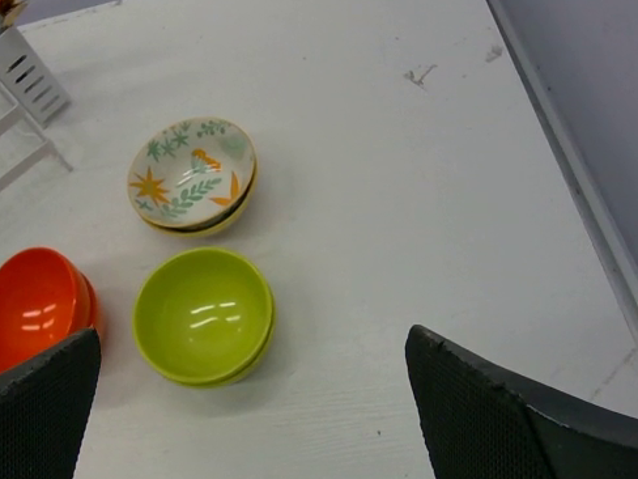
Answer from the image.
In gripper-forward terms, how far away is the glossy orange bowl at (35, 297) from the tips? I need it in centimeters.
Answer: 18.6 centimetres
The glossy orange bowl at (35, 297) sits on which side of the fingers, left or right?
Answer: Left
